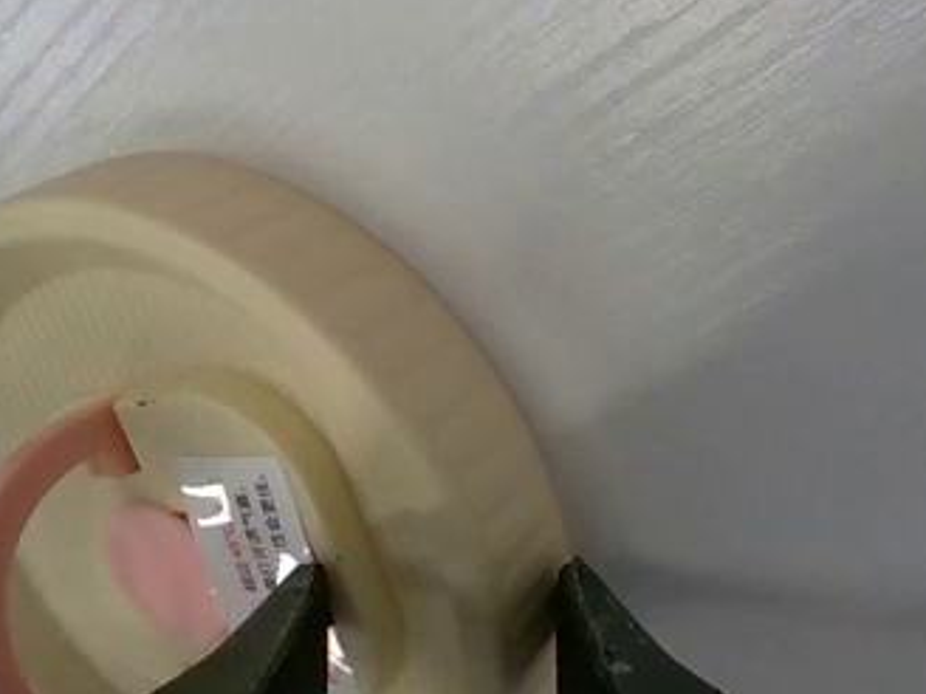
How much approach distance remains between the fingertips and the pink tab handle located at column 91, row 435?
About 0.9 in, forward only.
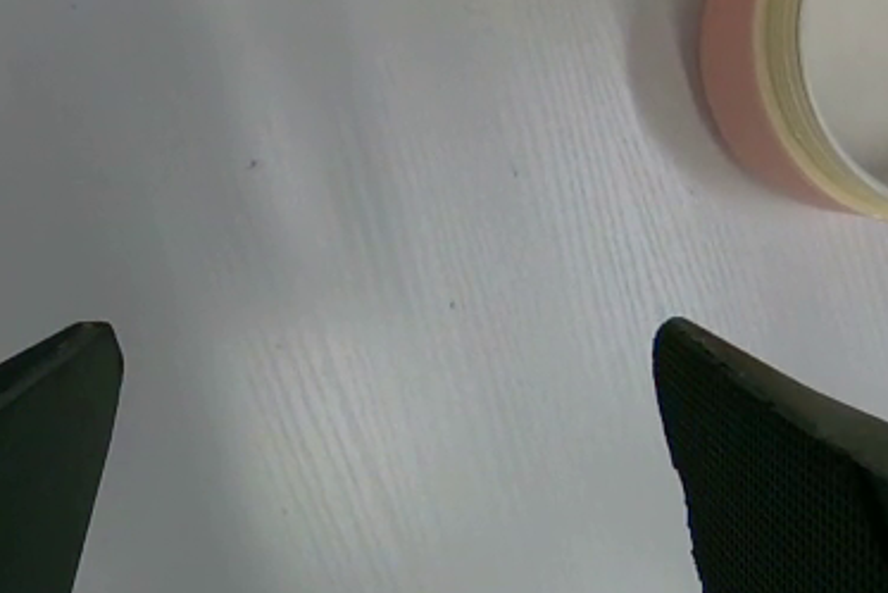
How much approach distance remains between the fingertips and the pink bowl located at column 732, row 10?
About 6.2 in, forward only.
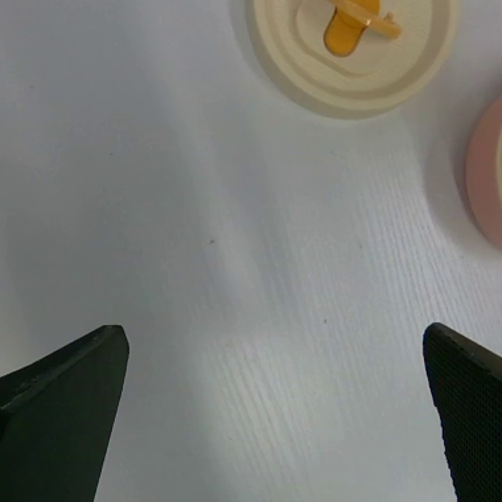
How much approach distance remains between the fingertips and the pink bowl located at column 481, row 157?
About 5.9 in, forward only.
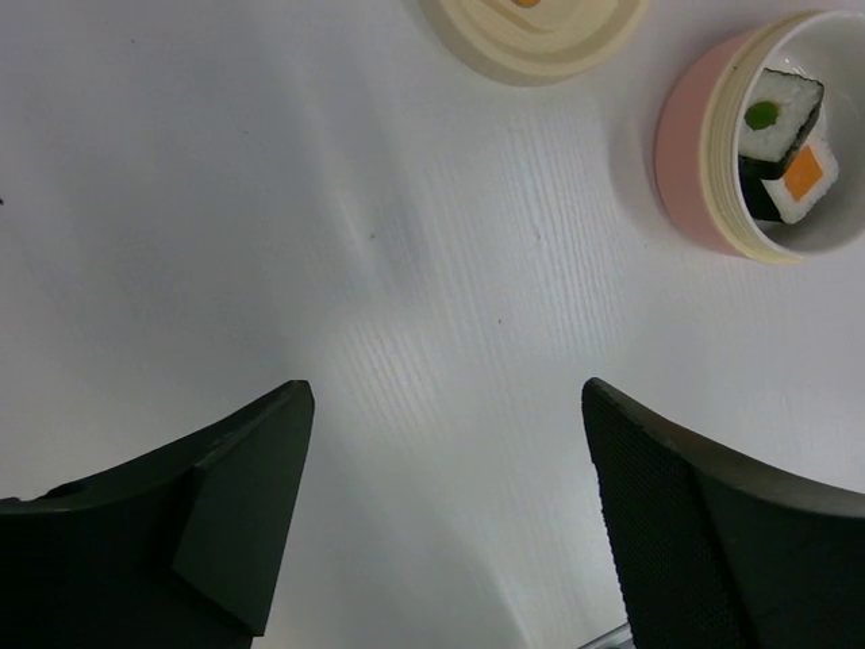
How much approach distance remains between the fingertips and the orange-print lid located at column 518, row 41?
About 6.6 in, forward only.
